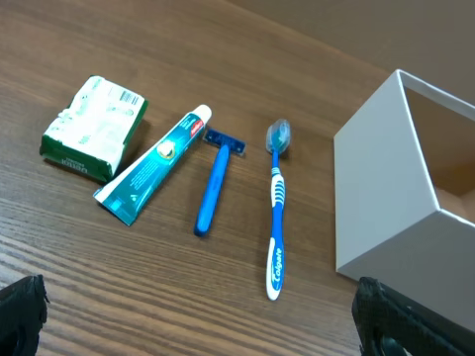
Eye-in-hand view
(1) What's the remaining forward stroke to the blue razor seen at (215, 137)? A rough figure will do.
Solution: About 23 cm
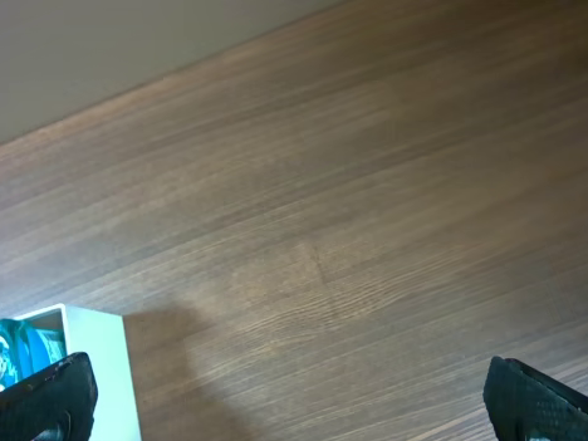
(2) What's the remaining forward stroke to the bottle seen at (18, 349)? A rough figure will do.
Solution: About 17 cm
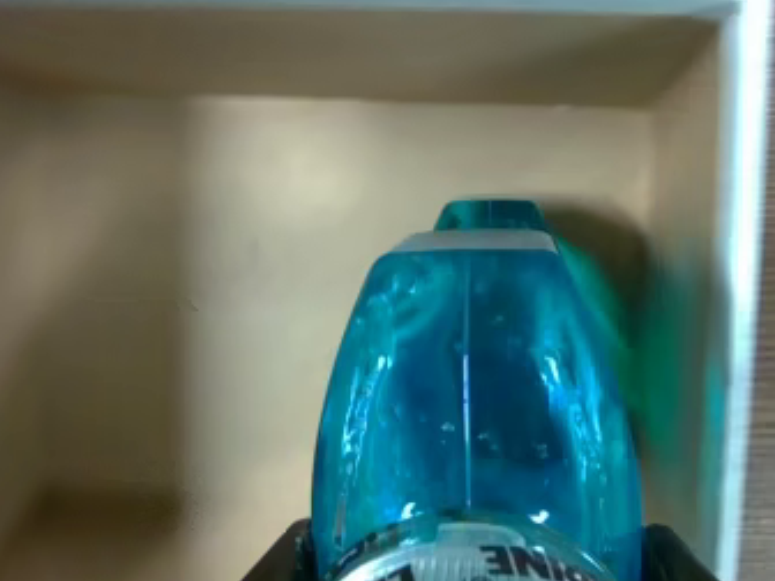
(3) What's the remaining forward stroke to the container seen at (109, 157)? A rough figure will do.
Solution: About 14 cm
